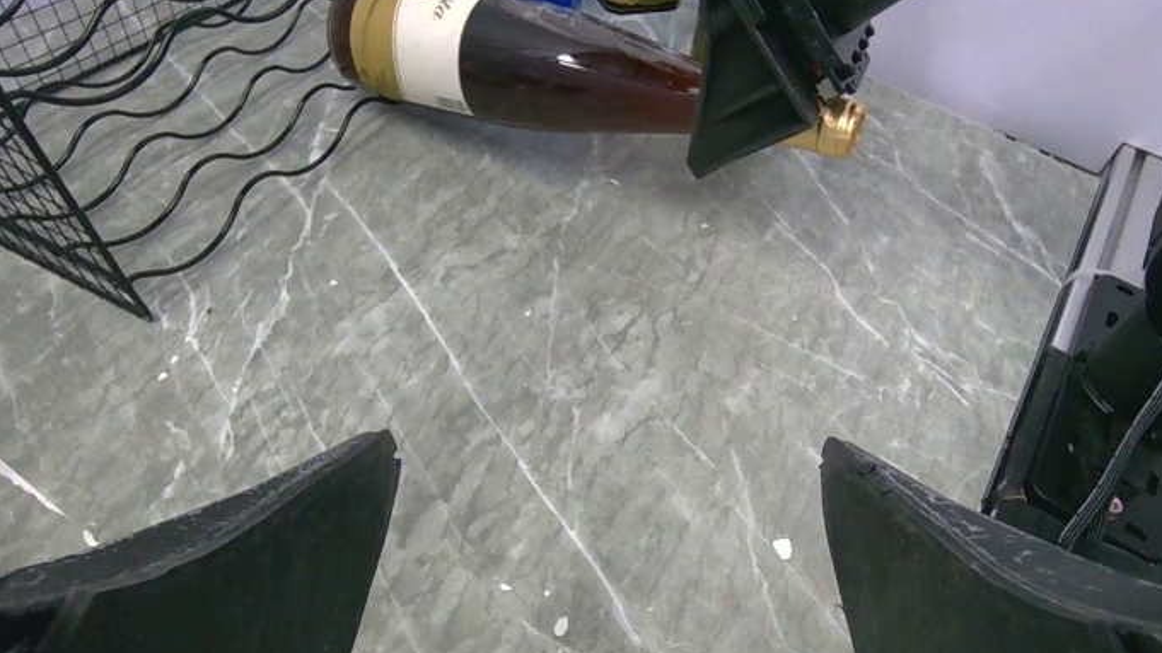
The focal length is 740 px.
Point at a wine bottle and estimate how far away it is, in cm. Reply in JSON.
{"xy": [475, 53], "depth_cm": 41.2}
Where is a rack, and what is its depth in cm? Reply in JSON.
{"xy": [52, 80], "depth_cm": 47.2}
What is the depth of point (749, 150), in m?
0.37
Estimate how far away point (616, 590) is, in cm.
31.6
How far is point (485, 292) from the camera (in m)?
0.41
